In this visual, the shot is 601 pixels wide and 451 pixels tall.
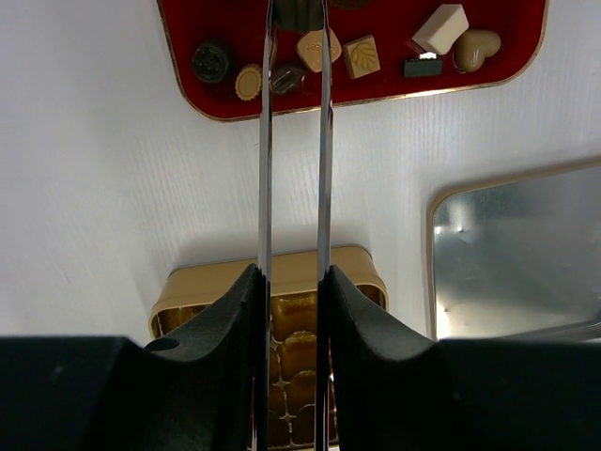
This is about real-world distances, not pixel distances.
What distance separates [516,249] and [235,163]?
255 millimetres

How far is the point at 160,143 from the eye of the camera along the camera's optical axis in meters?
0.273

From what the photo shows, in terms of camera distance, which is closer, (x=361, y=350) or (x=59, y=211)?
(x=361, y=350)

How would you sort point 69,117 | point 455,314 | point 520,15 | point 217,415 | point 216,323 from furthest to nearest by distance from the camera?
point 455,314
point 69,117
point 520,15
point 216,323
point 217,415

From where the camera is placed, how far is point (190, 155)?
0.911 ft

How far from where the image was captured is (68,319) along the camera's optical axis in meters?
0.336

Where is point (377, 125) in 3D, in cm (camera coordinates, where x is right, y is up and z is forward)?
(5.7, 7.6, 27.5)

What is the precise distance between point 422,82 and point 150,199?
22.1 cm

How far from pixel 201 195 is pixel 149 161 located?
0.150 feet

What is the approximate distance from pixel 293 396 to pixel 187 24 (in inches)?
11.82

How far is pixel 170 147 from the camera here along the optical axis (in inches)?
10.79

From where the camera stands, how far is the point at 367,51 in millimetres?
236

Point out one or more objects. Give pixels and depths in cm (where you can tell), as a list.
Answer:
- red tray (187, 55): 24.0 cm
- dark chocolate (297, 12)
- loose chocolates (362, 54): 23.7 cm

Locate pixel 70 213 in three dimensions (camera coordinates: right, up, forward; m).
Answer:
(-0.185, 0.011, 0.293)

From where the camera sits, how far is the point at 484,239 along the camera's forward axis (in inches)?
12.61

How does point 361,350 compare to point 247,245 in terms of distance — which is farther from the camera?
point 247,245

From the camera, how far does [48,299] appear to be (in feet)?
1.068

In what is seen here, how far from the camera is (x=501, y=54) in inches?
9.94
